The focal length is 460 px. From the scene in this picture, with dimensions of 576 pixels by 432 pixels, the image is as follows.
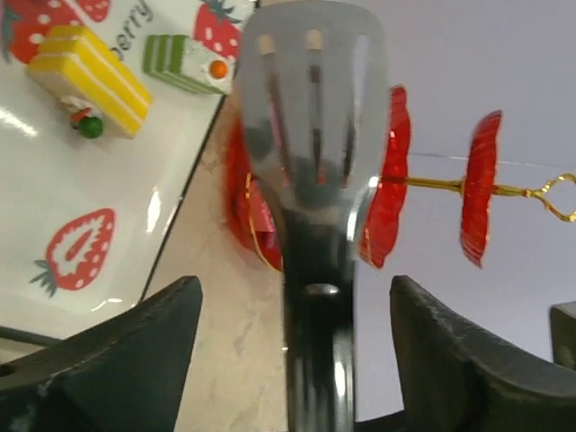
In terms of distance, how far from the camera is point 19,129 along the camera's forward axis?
0.835 ft

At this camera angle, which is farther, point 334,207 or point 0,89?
point 0,89

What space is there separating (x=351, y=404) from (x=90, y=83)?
0.22 meters

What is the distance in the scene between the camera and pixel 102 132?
28.3cm

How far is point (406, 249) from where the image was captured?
89.8 centimetres

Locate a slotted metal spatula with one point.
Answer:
(314, 110)

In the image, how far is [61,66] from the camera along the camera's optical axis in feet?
0.80

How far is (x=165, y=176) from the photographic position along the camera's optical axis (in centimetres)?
36.6

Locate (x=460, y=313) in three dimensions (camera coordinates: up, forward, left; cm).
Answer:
(-17.9, 81.9, -31.8)

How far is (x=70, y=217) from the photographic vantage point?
0.29 m

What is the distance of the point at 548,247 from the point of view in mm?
810

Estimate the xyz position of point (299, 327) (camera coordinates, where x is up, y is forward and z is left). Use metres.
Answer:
(-0.033, 0.136, -0.003)

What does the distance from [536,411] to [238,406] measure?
0.55 meters

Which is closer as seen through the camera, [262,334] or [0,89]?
[0,89]

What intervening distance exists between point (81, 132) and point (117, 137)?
0.084 feet

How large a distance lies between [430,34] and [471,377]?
666 mm

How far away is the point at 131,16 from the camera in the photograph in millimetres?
314

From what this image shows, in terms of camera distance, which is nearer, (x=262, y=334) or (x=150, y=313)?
(x=150, y=313)
